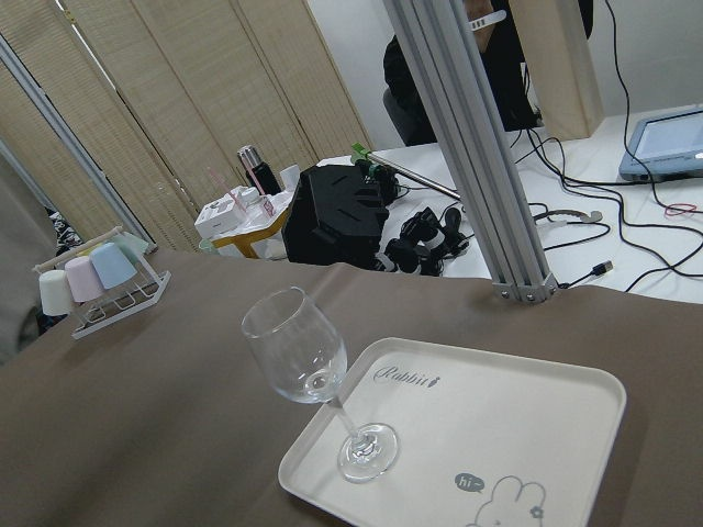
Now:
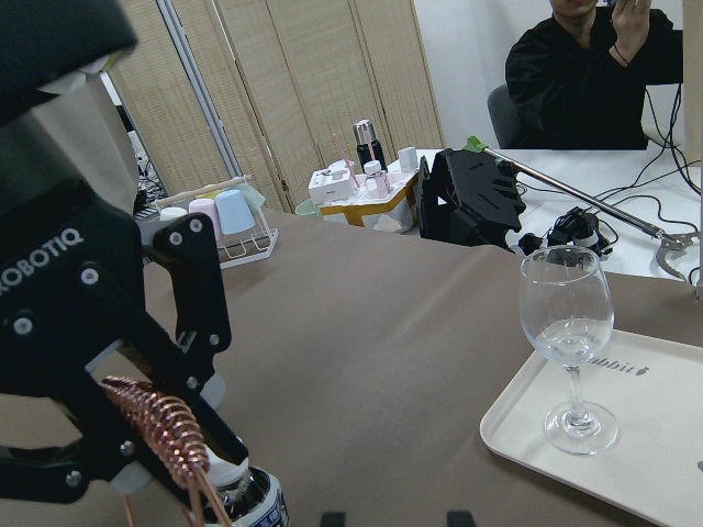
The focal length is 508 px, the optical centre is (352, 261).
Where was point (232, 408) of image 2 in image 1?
[87, 476]
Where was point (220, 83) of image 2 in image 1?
[114, 128]
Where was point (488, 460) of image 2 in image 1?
[285, 500]
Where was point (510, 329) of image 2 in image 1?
hidden
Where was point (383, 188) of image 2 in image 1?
[266, 212]
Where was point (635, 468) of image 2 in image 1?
[402, 489]
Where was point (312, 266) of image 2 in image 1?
[190, 307]
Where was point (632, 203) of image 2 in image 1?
hidden
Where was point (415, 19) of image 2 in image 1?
[316, 26]
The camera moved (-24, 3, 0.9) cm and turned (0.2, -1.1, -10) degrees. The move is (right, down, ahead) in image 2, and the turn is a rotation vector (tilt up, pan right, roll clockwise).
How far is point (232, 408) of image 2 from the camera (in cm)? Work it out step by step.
In image 1: (87, 476)
Lens distortion: small
With the camera's turn undone = (87, 476) rotated by (-0.2, 1.1, 10) degrees = (66, 428)
Parallax in x = 66 − 232 = -166 px
Pixels from centre = 66 − 352 = -286 px
Depth = (focal length × move right − pixels from centre × move ahead) / parallax = (508 × (-24) − (-286) × 0.9) / (-166) = (-12192 − (-257.4)) / (-166) = -11934.6 / (-166) = 71.9 cm
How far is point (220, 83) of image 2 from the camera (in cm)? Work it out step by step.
In image 1: (114, 128)
Lens distortion: small
With the camera's turn undone = (114, 128) rotated by (-0.2, 1.1, 10) degrees = (152, 93)
Parallax in x = 152 − 220 = -68 px
Pixels from centre = 152 − 352 = -200 px
Depth = (focal length × move right − pixels from centre × move ahead) / parallax = (508 × (-24) − (-200) × 0.9) / (-68) = (-12192 − (-180)) / (-68) = -12012 / (-68) = 176.6 cm
